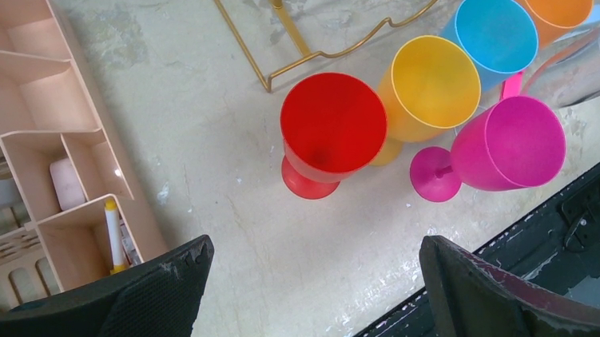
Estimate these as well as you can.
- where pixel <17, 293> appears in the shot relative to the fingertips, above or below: below
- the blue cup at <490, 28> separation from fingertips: 31.4 centimeters
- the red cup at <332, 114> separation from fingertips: 19.1 centimeters
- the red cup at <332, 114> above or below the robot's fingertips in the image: above
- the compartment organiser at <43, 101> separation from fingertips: 37.8 centimeters
